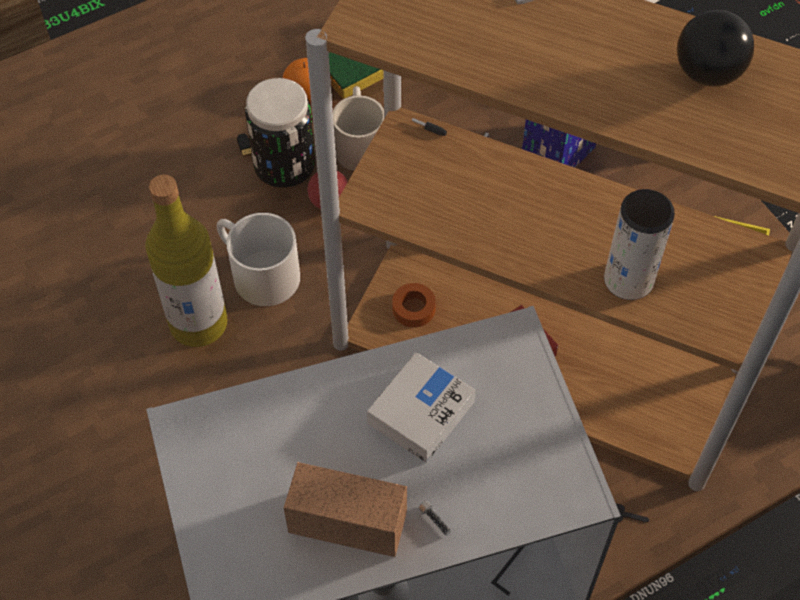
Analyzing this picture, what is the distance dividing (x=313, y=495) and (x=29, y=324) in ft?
2.172

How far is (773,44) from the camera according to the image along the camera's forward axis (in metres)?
1.228

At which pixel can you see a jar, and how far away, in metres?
[280,132], 1.751 metres

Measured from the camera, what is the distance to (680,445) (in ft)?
5.378

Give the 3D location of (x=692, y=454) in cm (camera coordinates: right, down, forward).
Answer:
(35.6, 18.8, 163.3)

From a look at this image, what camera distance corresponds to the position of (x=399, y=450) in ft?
4.376

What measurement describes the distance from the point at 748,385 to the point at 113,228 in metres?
0.887

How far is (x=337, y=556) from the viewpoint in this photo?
4.190 ft

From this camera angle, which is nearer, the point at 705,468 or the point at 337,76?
the point at 705,468

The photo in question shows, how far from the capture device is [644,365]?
1.696 meters

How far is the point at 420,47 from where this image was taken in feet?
4.026

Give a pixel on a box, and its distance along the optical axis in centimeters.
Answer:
(421, 407), 132.6 centimeters

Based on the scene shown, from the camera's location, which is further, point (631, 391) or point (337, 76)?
point (337, 76)

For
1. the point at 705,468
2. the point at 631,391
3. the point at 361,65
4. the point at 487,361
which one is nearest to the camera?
the point at 487,361

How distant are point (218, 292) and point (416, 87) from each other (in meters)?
0.480

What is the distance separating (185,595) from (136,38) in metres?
0.867

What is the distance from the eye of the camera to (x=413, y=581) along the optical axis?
1559 mm

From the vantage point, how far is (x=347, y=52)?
4.044 feet

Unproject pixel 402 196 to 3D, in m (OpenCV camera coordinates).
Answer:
(0.003, -0.115, 1.486)
